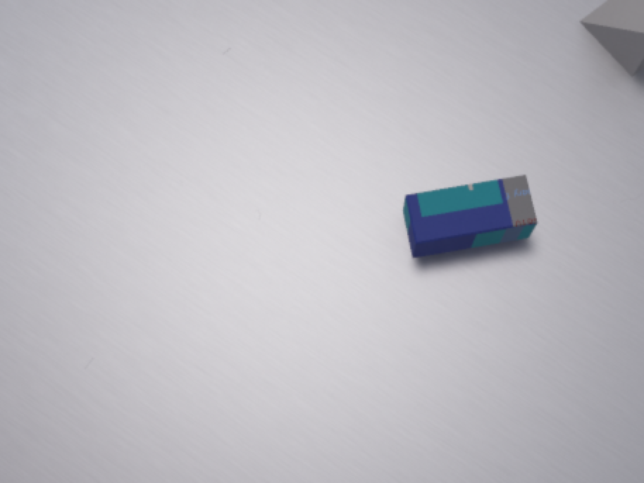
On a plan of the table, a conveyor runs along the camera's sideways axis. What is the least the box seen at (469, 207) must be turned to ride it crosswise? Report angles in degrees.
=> About 85°
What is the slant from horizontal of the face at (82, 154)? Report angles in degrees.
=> About 0°
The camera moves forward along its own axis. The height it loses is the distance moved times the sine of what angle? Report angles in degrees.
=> About 73°
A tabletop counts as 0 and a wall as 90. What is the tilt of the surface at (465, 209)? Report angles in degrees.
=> About 0°
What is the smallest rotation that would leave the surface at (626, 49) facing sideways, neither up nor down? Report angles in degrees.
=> About 0°
